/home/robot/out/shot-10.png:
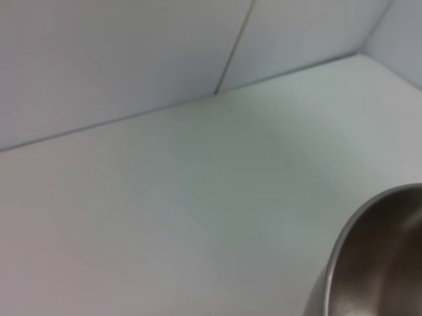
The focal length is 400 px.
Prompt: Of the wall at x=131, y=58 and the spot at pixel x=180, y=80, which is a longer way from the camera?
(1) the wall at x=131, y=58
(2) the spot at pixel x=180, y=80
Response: 2

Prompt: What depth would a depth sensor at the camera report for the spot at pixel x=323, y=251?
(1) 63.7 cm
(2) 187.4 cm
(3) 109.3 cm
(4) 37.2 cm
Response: 4

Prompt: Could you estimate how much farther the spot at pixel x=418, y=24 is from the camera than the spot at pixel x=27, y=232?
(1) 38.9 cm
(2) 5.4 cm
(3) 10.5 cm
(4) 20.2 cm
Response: 1

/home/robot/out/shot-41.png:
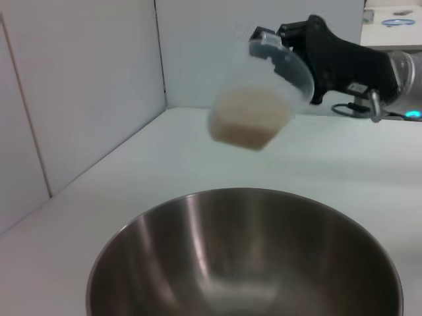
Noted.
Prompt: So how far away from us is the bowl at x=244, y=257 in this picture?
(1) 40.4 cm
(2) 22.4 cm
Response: 1

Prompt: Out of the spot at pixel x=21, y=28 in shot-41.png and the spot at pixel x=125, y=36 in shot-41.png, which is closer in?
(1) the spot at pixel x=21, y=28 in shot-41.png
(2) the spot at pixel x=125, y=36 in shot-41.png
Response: 1

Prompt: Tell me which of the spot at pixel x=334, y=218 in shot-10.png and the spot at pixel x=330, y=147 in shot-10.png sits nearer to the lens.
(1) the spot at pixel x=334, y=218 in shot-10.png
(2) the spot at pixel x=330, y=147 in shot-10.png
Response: 1

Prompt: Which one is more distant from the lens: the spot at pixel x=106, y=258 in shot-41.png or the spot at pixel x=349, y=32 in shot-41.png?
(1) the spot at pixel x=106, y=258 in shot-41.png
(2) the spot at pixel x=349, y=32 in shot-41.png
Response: 2

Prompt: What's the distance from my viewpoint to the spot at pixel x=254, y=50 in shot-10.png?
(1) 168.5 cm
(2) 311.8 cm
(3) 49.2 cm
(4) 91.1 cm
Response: 3

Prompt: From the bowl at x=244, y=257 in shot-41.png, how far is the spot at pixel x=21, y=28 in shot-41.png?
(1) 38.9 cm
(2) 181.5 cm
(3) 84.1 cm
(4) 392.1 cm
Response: 1

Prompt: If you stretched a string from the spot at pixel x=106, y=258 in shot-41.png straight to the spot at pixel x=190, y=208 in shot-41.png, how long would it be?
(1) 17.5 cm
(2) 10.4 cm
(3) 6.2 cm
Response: 2

